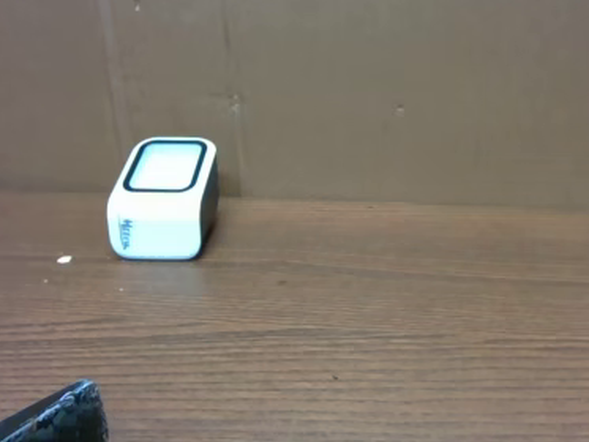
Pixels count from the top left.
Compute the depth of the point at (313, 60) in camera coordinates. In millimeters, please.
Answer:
~578 mm
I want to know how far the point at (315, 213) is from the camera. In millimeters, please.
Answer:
~608 mm
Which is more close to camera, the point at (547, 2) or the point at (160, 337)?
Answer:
The point at (160, 337)
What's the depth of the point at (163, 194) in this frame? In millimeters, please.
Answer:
~507 mm
